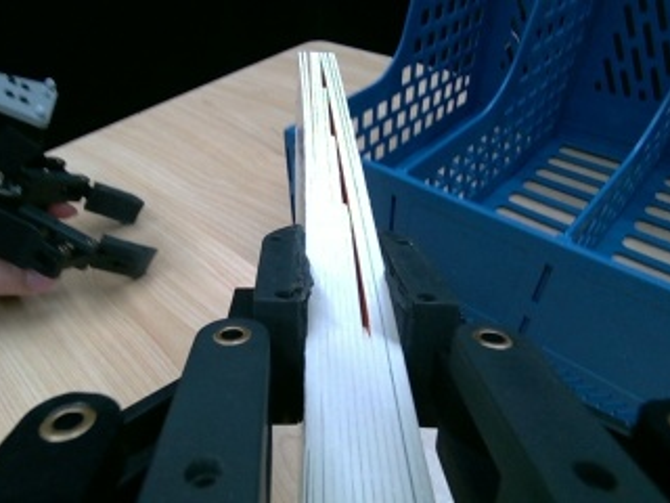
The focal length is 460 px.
The distance from the camera to point (76, 409) comes out to 5.8 centimeters.
The image puts point (668, 126) at a depth of 31.8 centimeters.
Looking at point (5, 82) and point (91, 214), what sits nearer the lens is point (5, 82).
Comparing how far point (451, 68) and point (11, 422) are from the camera, the nearer is point (11, 422).
The distance from the camera to point (225, 95) is 54.2 centimeters.
The Euclidean distance from point (668, 126) to point (11, 422) measures 44.2 centimeters.
